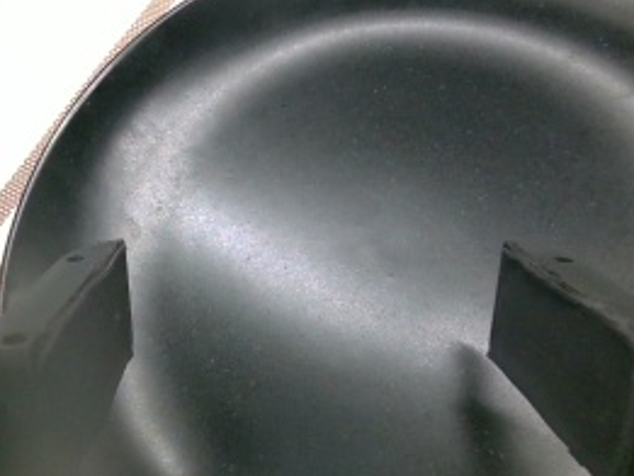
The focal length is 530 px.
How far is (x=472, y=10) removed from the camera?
172 millimetres

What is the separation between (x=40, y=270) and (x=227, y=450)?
7.4 centimetres

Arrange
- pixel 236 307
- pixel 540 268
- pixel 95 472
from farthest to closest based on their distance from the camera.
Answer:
pixel 236 307
pixel 95 472
pixel 540 268

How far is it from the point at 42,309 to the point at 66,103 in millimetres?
159

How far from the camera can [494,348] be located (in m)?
0.115

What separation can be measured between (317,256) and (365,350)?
3.0cm

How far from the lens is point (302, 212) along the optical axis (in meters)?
0.159

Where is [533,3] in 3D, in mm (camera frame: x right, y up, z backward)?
(65, 71, -166)

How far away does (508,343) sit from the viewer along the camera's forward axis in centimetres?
9.8

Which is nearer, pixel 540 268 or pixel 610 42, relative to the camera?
pixel 540 268

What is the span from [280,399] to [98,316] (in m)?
0.067

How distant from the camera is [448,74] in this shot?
0.554 ft

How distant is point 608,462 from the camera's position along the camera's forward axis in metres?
0.074

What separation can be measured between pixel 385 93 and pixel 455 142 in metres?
0.028

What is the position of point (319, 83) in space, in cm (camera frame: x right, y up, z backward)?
(0.0, 5.1, -17.5)

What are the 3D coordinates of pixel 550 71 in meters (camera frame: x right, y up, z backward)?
(0.068, 0.049, -0.162)

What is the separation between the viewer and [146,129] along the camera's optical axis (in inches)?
6.75

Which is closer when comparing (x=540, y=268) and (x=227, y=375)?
(x=540, y=268)

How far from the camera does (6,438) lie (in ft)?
0.207

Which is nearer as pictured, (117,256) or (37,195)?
(117,256)

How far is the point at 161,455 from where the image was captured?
0.427 feet

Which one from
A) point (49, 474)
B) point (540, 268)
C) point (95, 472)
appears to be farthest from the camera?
point (95, 472)

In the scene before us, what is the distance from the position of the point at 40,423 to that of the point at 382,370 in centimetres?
9.0
